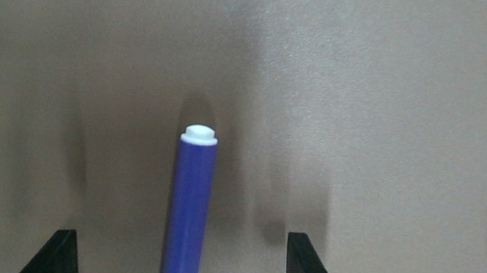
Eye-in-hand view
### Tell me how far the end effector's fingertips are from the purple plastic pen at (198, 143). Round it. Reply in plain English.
The Euclidean distance from the gripper fingertips to the purple plastic pen at (198, 143) is 0.05 m.

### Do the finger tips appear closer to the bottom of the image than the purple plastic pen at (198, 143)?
Yes.

